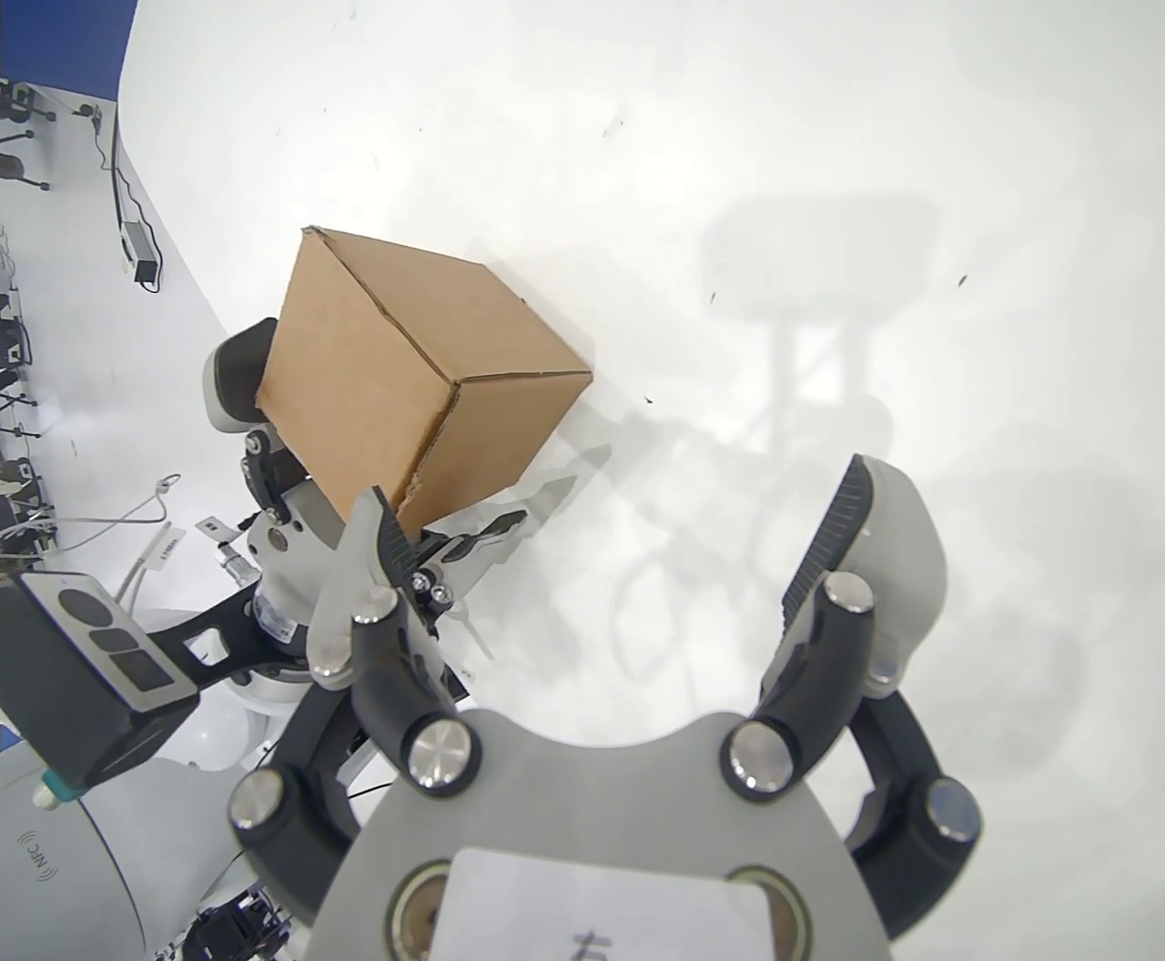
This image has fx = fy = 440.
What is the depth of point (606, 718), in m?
0.23
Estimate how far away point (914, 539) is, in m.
0.08
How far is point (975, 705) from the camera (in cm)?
15.0
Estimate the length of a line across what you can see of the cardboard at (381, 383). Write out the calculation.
Actual size ~ 11.1 cm
Edge pixels: (270, 353), (553, 430)
Apparent size = sqrt((553 - 270)**2 + (430 - 353)**2) = 293 px
